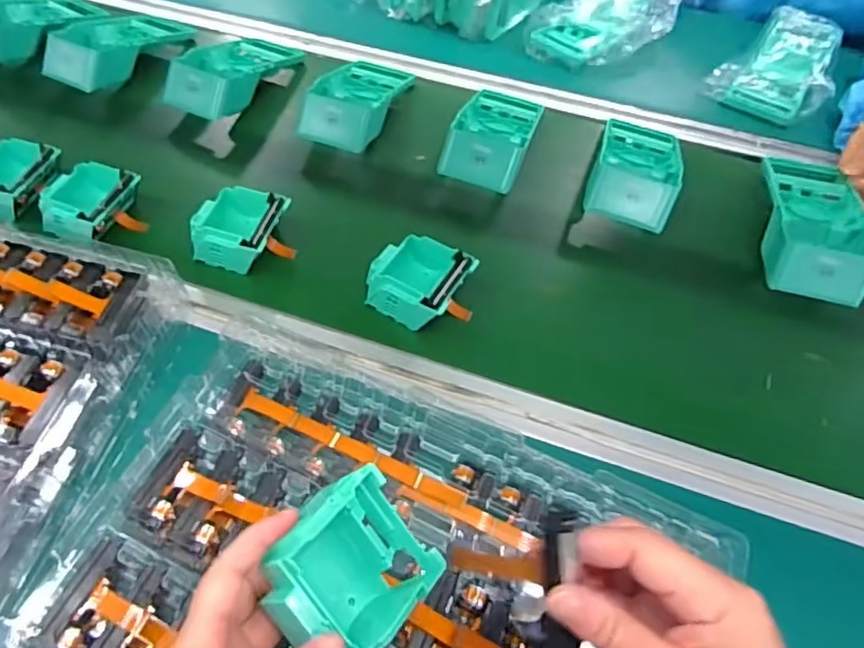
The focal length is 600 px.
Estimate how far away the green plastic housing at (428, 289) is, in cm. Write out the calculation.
Edges: (368, 270), (476, 269)
True size ≈ 9.5 cm
Apparent size = √((476 - 368)² + (270 - 269)²) = 108 px
Depth = focal length · true size / apparent size = 600 · 9.5 / 108 = 52.8 cm
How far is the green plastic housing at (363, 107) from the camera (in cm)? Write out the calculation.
Edges: (300, 137), (413, 76)
True size ≈ 14.9 cm
Apparent size = √((413 - 300)² + (137 - 76)²) = 128 px
Depth = focal length · true size / apparent size = 600 · 14.9 / 128 = 69.8 cm
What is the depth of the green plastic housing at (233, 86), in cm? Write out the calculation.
Edges: (163, 90), (303, 62)
True size ≈ 17.0 cm
Apparent size = √((303 - 163)² + (90 - 62)²) = 143 px
Depth = focal length · true size / apparent size = 600 · 17.0 / 143 = 71.3 cm
